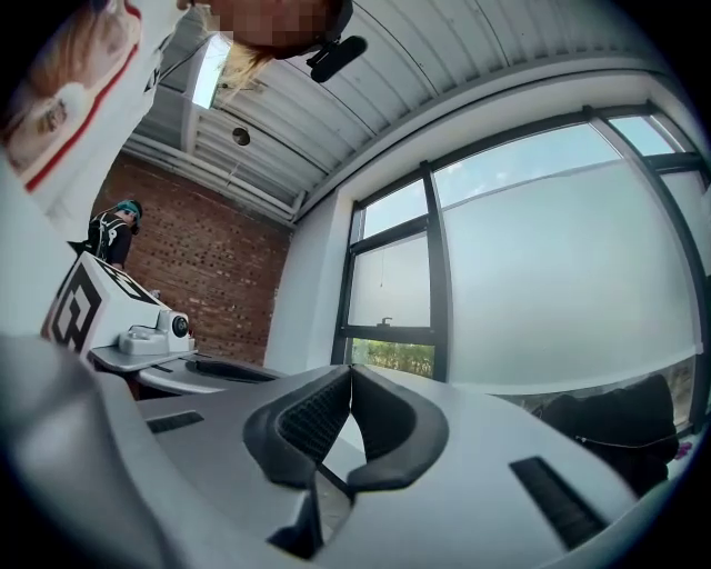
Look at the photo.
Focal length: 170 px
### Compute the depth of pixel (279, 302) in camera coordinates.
about 1970 millimeters

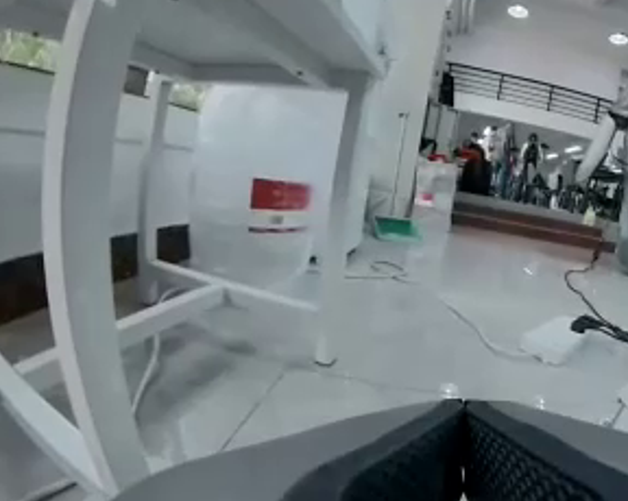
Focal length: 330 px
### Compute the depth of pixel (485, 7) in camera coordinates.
about 3395 millimeters

